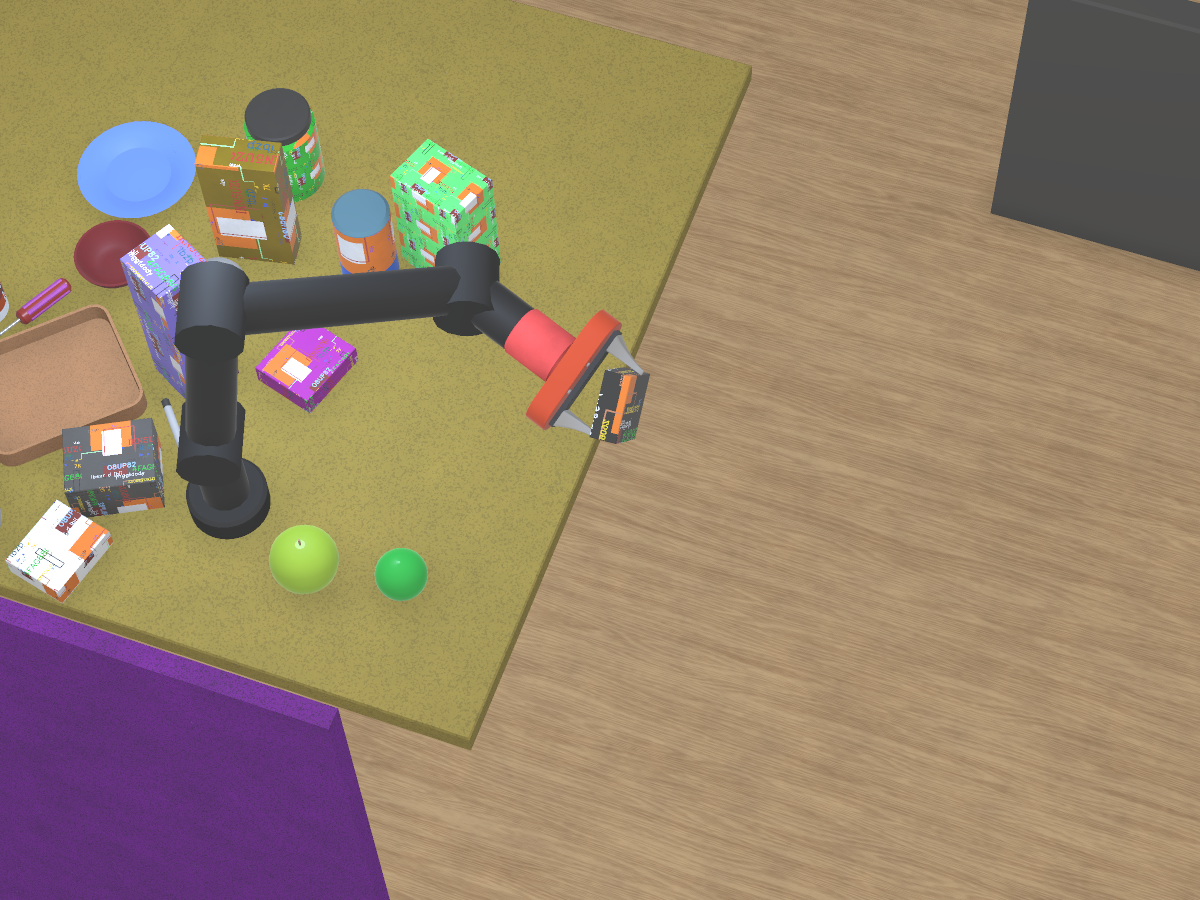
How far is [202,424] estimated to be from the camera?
268.7 cm

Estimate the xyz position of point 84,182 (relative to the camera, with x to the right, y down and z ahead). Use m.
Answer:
(-0.605, -0.314, 3.092)

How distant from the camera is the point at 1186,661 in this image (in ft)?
11.918

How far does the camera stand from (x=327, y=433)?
9.610ft

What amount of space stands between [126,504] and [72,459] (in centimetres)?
7.6

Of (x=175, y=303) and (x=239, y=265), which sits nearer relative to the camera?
(x=175, y=303)

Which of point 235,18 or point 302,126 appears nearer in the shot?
point 302,126

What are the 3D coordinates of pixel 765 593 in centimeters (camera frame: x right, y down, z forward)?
(23.2, 20.1, 370.1)

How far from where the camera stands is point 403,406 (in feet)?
9.659

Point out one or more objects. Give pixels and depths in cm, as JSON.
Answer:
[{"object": "jar", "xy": [294, 135], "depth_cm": 298.2}, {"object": "plate", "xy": [136, 169], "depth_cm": 311.1}]

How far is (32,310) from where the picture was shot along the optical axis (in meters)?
2.998

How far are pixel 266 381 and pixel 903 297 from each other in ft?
4.257

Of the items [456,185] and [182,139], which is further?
[182,139]

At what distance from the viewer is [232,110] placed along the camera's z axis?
3.156 metres

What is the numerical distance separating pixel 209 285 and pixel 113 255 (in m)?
0.564

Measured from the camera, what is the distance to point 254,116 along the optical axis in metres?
2.995

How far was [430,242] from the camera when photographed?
116.43 inches

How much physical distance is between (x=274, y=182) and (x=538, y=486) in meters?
0.444
